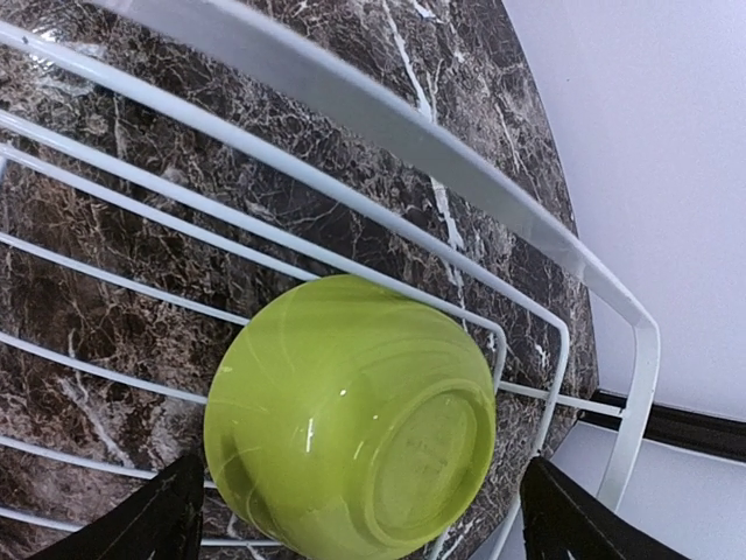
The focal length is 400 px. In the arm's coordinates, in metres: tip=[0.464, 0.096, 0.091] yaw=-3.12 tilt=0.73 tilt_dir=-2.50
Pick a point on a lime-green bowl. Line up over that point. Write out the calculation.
Lime-green bowl: at (351, 414)
Spot straight below the gripper: (361, 482)
Gap right in the image ≈ 0.000 m
Gap up in the image ≈ 0.018 m
Image right, in the arm's axes = (cos(yaw), sin(yaw)) = (cos(-3.12), sin(-3.12)) = (-1.000, -0.022)
Image up, in the arm's axes = (-sin(yaw), cos(yaw)) = (0.022, -1.000)
Move = gap right · image right + gap up · image up = 0.000 · (-1.000, -0.022) + 0.018 · (0.022, -1.000) = (0.000, -0.018) m
New position = tip + move = (0.464, 0.096) + (0.000, -0.018) = (0.464, 0.078) m
Length of the move = √(0.000² + (-0.018)²) = 0.018 m
Already lined up (within 0.02 m)? 0.018 < 0.02, so yes
